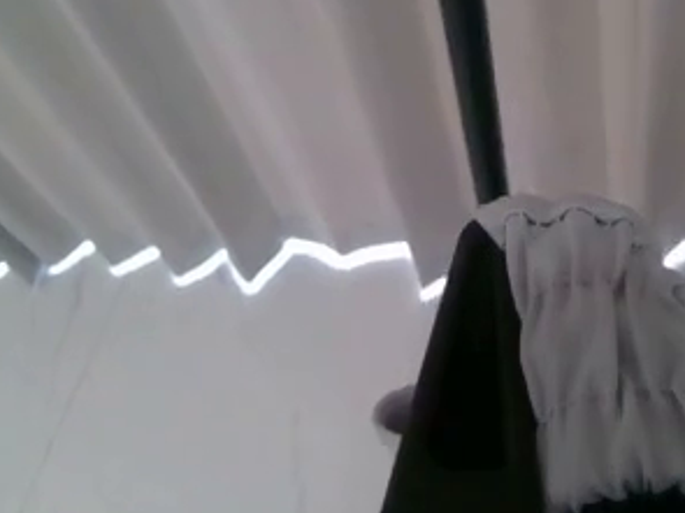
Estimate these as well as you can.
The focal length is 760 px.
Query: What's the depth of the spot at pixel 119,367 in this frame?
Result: The depth is 155.7 centimetres.
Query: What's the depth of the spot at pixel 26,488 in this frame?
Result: The depth is 146.5 centimetres.
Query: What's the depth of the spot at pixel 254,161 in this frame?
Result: The depth is 143.1 centimetres.
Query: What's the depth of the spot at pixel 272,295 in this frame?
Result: The depth is 155.0 centimetres.
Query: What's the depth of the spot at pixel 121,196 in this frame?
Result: The depth is 155.4 centimetres.
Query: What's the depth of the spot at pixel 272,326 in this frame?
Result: The depth is 150.9 centimetres.
